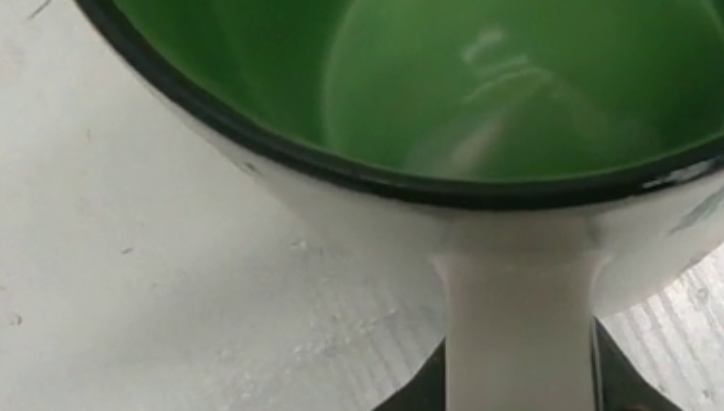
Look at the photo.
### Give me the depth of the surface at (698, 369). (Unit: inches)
The depth is 7.4 inches.

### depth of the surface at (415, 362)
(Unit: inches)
I'd estimate 7.9 inches.

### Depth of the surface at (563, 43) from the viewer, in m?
0.175 metres or so.

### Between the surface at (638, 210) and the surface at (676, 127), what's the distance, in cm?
approx 10.1 centimetres

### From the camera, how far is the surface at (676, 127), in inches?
Somewhere near 6.6 inches.

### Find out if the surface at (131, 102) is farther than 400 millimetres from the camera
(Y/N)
N

